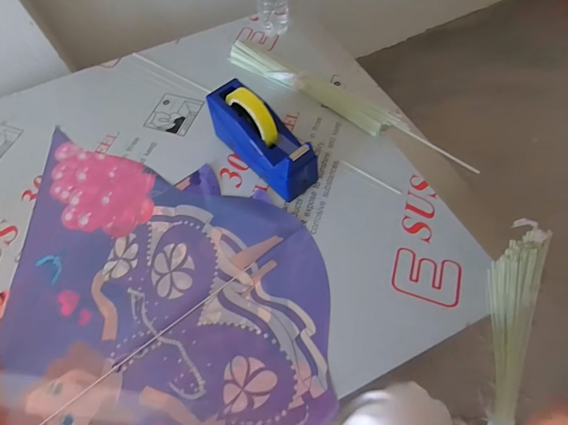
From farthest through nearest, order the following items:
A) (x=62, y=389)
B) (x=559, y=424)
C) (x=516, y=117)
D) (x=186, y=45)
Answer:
(x=516, y=117) → (x=186, y=45) → (x=62, y=389) → (x=559, y=424)

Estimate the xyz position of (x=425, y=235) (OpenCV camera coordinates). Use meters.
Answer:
(0.217, 0.036, 0.519)

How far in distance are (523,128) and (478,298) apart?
29.39 inches

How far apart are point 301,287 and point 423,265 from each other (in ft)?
0.600

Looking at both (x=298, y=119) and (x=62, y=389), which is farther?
(x=298, y=119)

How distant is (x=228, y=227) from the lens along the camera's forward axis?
0.536 meters

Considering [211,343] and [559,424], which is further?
[211,343]

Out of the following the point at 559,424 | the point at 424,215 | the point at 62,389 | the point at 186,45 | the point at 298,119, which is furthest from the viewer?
the point at 186,45

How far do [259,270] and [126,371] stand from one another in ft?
0.718

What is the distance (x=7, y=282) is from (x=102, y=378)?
227 millimetres

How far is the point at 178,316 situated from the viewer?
1.552 ft

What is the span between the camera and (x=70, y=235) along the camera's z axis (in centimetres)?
54.5

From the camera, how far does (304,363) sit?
17.25 inches

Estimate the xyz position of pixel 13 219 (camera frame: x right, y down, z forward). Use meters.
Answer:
(-0.456, 0.012, 0.568)

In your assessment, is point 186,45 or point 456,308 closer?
point 456,308

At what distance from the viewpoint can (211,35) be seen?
78.9cm

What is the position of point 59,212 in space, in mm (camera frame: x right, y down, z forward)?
(-380, 0, 570)

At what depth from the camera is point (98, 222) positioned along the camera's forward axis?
55.5cm

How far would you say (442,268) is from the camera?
1.618ft

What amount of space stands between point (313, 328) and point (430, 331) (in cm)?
16.1

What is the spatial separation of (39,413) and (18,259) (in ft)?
0.781

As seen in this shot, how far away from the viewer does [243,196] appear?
56.6 cm

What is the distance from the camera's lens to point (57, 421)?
0.420 m
